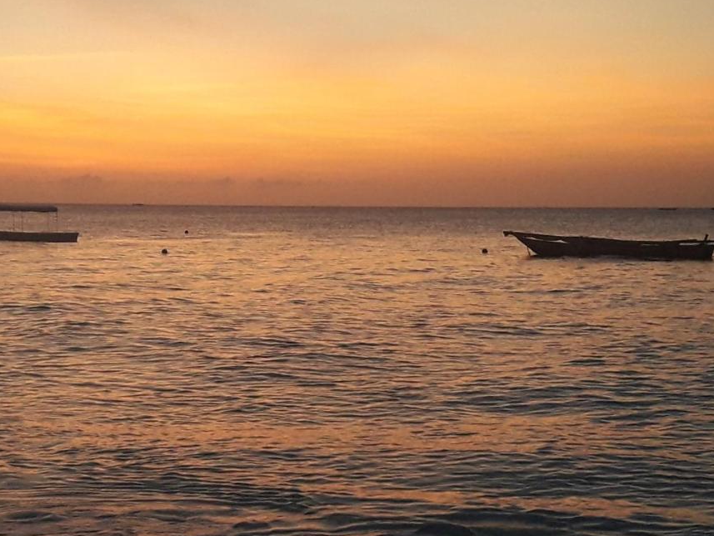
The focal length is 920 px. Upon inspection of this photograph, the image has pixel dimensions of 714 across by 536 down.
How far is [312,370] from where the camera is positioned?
2061 cm

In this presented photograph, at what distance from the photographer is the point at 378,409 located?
53.4 ft

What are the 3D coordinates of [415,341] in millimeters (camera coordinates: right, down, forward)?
(1637, 2079, 26038)

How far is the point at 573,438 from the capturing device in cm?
1433

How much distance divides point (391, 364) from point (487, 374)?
2.41 meters

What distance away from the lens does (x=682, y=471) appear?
41.1ft

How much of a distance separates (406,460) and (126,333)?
16.4 m

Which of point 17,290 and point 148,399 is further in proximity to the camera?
point 17,290

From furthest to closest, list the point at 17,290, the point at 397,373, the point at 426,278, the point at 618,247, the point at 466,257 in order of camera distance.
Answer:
the point at 466,257 → the point at 618,247 → the point at 426,278 → the point at 17,290 → the point at 397,373

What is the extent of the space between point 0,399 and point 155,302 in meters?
21.5

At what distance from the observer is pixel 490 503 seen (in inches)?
423

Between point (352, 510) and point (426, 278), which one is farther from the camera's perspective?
point (426, 278)

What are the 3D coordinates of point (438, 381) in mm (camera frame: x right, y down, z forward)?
(1718, 2399, 19469)

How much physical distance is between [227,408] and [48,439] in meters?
3.66

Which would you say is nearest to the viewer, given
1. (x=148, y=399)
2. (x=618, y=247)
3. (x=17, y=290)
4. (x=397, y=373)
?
(x=148, y=399)

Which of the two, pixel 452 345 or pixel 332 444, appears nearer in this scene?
pixel 332 444

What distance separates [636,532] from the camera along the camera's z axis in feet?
32.6

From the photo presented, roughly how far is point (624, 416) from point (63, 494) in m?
9.83

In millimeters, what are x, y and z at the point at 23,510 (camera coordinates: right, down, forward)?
(-3710, 2701, 9886)

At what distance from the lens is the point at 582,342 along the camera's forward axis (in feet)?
86.0

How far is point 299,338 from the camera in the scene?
26207mm

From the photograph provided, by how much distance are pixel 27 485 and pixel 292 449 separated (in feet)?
12.6

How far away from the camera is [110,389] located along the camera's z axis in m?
17.7
